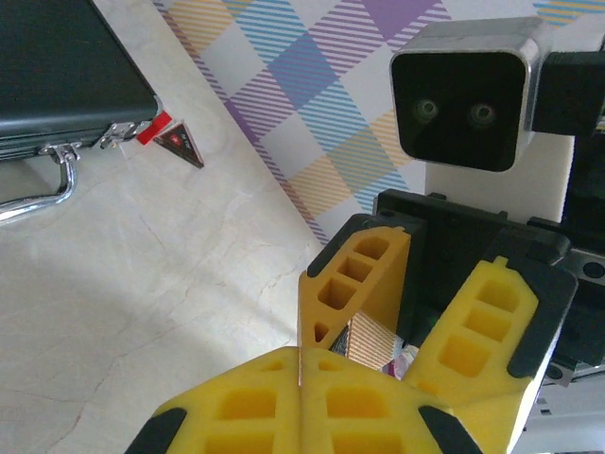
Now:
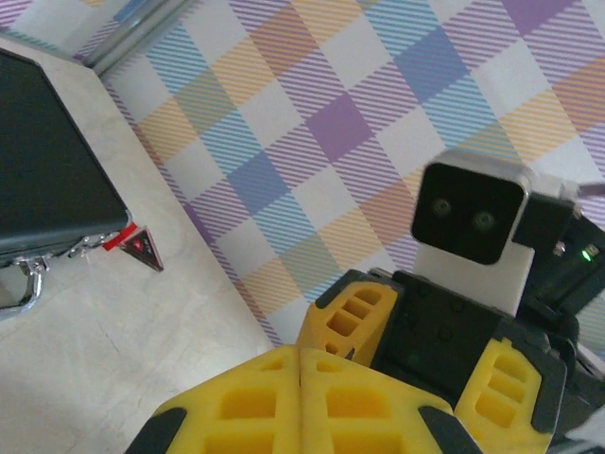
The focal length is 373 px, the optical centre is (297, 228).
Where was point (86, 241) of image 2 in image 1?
[115, 129]
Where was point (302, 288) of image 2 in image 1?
[353, 187]
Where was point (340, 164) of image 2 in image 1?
[397, 41]
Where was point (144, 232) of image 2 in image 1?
[181, 126]
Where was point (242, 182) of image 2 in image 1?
[285, 71]
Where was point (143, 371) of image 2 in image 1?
[188, 264]
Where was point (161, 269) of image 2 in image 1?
[201, 165]
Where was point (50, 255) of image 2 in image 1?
[79, 144]
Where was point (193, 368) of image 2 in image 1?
[239, 263]
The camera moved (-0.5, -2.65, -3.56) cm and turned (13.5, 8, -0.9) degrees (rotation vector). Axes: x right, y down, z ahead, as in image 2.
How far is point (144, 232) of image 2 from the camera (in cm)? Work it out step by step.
Match in image 1: (181, 126)
Lens distortion: small
Corrected for the turn = (181, 126) rotated by (-13.5, -8, 0.9) degrees = (127, 211)
Disparity in y = 211 - 232 = -21 px
Pixels from centre = 211 - 228 = -17 px
Depth = (focal length · move down - pixels from centre · move ahead) / disparity = (373 · (-2.65) - (-17) · (-3.56)) / (-21) = (-988.45 - 60.52) / (-21) = -1048.97 / (-21) = 50.0 cm
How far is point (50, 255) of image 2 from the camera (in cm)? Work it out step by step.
Match in image 1: (79, 144)
Lens distortion: small
Corrected for the turn = (79, 144) rotated by (-13.5, -8, 0.9) degrees = (11, 226)
Disparity in x = 11 - 50 = -39 px
Pixels from centre = 11 - 297 = -286 px
Depth = (focal length · move right - pixels from centre · move ahead) / disparity = (373 · (-0.5) - (-286) · (-3.56)) / (-39) = (-186.5 - 1018.16) / (-39) = -1204.66 / (-39) = 30.9 cm
